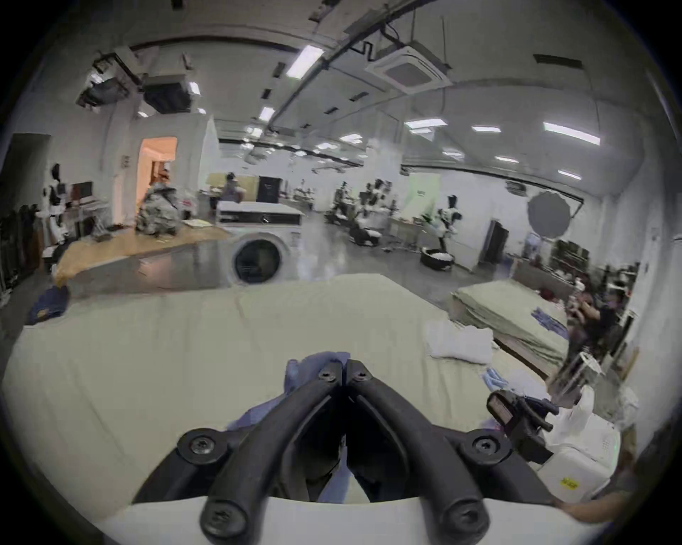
Q1. The spot at pixel (390, 231) — depth (meters)? A rough figure will do.
A1. 6.0

Q2. Check: the spot at pixel (234, 239) nearer than 0.8 m to camera? Write 1 for yes and 0 for no.
A2. 0

Q3. Estimate the camera's range to the spot at pixel (324, 254). [meters] A rough figure will do.
A3. 3.7

Q4. How far into the scene is the spot at pixel (245, 252), counting from the camera (meters)? A rough figure will do.
A4. 1.3

Q5. distance camera the spot at pixel (330, 247)
[meters] A rough figure will do.
A5. 4.1

